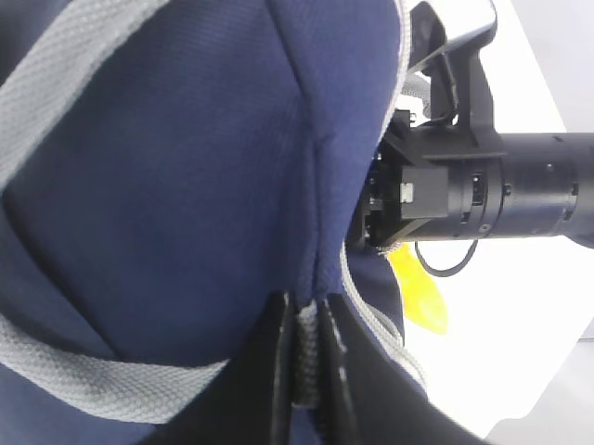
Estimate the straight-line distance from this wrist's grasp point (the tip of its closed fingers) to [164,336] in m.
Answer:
0.041

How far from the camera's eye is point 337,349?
8.8cm

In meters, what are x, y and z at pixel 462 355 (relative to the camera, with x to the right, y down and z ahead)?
(0.152, 0.136, 0.422)

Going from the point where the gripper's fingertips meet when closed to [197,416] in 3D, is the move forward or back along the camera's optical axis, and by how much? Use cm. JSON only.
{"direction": "back", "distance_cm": 5.3}

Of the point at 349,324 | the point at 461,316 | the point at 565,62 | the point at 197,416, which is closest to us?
the point at 197,416

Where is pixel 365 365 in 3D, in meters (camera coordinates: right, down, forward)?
(0.012, 0.028, 0.082)

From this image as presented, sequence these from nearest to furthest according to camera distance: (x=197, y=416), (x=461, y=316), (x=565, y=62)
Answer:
(x=197, y=416) → (x=461, y=316) → (x=565, y=62)

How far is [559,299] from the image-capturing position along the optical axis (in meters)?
0.549

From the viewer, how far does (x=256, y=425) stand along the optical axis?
2.52 inches

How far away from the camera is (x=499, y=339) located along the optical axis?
0.460 metres

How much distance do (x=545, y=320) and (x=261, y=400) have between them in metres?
0.540

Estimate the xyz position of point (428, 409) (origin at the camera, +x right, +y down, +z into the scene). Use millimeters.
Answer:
(20, 30, 69)

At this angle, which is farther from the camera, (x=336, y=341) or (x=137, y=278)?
(x=137, y=278)

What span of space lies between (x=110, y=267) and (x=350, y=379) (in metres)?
0.079

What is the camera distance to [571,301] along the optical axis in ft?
1.855

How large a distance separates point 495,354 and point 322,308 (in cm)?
41.0

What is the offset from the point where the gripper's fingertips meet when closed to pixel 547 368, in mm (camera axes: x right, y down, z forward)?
(266, 138, 376)

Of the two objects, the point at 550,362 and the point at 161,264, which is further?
the point at 550,362

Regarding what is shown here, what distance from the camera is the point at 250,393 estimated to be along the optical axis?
73 millimetres

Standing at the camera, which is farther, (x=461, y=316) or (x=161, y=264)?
(x=461, y=316)

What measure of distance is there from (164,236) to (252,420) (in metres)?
0.071

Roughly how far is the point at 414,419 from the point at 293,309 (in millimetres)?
44

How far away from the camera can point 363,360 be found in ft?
0.276

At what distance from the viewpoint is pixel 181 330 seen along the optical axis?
12.9cm

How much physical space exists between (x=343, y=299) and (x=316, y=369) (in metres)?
0.018

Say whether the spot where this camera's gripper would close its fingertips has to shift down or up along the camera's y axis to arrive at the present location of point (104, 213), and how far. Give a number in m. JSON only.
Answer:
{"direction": "up", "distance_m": 0.034}

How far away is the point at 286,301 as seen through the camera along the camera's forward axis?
10.7 centimetres
